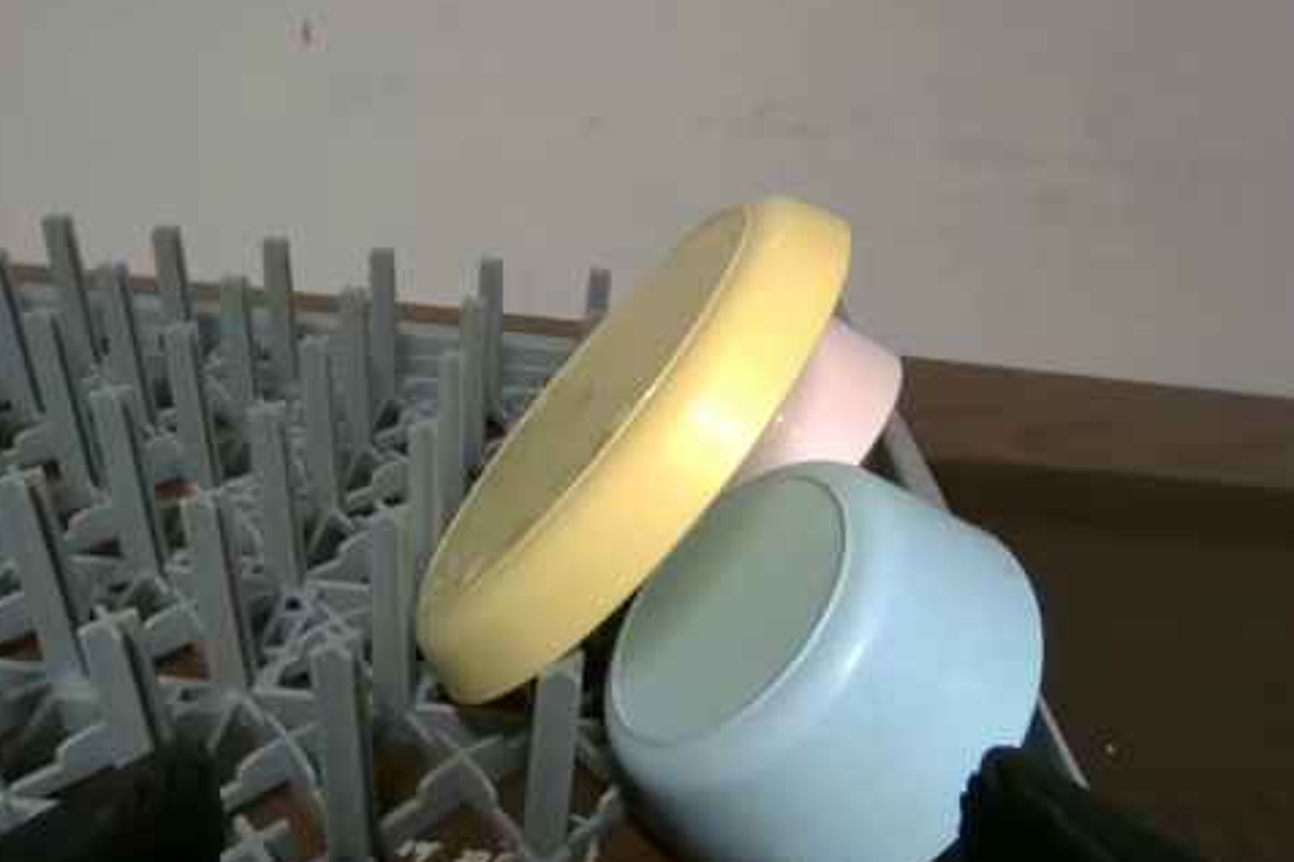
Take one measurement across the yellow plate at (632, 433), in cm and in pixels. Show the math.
Real size ≈ 15.5 cm
Edges: (441, 676), (817, 211)
Size in pixels = √((817 - 441)² + (676 - 211)²) = 598 px
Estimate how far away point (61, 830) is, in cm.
7.1
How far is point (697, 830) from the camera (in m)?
0.211
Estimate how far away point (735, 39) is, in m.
0.517
